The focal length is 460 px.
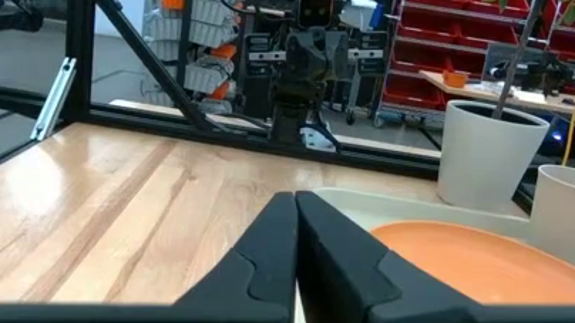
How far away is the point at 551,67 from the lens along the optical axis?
247.1cm

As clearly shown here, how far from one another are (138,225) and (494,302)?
1.150 ft

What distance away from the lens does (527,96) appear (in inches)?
96.53

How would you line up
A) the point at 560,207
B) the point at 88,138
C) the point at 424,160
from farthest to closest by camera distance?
1. the point at 424,160
2. the point at 88,138
3. the point at 560,207

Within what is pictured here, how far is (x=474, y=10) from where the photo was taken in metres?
3.830

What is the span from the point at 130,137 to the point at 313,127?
30.0 cm

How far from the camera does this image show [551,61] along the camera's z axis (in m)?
2.492

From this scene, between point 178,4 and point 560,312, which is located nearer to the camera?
point 560,312

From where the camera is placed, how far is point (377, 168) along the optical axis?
0.756 m

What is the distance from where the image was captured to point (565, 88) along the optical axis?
2498 millimetres

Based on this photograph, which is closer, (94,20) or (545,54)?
(94,20)

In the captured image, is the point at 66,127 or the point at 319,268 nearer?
the point at 319,268

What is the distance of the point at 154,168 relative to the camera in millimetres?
611

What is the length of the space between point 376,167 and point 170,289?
0.452 metres

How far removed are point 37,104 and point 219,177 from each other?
365 millimetres

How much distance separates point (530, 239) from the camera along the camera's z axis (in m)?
0.554

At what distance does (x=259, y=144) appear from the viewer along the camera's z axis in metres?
0.745

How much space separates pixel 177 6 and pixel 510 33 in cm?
273.4

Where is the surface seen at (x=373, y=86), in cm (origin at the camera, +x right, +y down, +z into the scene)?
(75.8, -67.9, 417.1)

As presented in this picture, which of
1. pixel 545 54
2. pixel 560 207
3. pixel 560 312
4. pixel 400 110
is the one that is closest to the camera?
pixel 560 312

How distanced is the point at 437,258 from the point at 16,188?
459 mm

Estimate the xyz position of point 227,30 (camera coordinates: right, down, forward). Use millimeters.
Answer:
(-367, -790, 2718)

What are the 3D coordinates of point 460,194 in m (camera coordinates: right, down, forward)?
(0.236, 0.044, 0.663)
